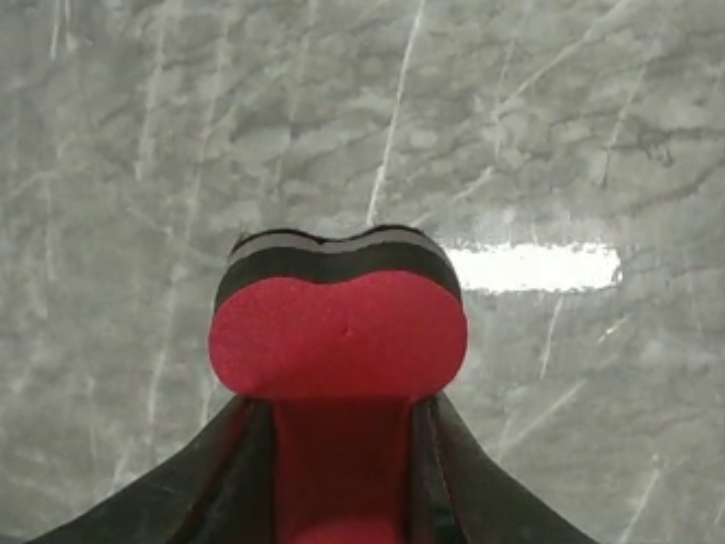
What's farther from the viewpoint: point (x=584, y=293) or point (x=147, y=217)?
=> Point (x=147, y=217).
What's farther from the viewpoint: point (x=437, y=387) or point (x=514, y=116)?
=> Point (x=514, y=116).
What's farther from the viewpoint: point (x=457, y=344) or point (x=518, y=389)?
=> Point (x=518, y=389).
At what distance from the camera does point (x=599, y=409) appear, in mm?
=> 299 mm.
